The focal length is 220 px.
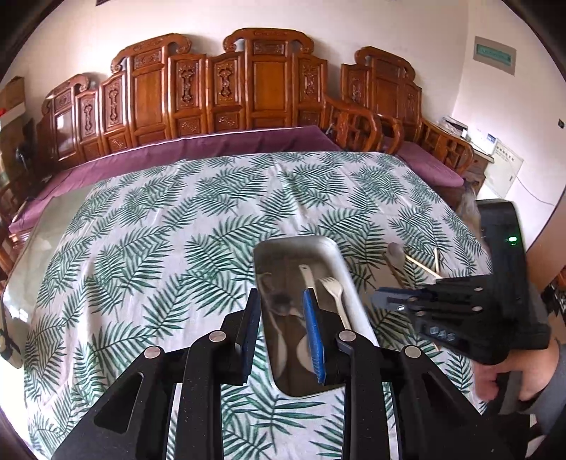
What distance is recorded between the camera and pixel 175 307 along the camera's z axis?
278mm

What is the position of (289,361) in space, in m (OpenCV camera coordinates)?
(0.008, 0.137, 0.221)

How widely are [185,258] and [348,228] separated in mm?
309

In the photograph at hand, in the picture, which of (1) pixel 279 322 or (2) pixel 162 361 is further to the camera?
(1) pixel 279 322

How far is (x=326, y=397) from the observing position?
21.0 centimetres

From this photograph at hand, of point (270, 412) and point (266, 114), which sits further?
point (266, 114)

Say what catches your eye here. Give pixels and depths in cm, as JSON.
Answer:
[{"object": "white fork", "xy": [333, 288], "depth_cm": 29.5}, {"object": "metal tray", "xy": [334, 253], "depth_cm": 31.0}, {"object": "purple cloth strip", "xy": [198, 148], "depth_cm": 90.5}, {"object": "wooden spoon", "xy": [394, 253], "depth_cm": 36.2}]

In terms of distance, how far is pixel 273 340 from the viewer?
0.24 meters

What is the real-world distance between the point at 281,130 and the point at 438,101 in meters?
1.46

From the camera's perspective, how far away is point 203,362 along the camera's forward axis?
0.07 m

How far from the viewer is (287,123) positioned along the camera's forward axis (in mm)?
1152

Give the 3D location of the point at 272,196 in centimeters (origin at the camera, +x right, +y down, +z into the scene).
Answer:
(-2.3, -9.9, 47.2)

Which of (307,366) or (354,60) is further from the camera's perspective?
(354,60)

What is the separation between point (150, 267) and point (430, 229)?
0.60 meters

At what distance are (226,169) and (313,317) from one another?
53.7cm

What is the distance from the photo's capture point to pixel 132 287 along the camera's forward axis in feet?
0.94

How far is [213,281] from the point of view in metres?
0.32

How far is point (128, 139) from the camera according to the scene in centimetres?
95.8
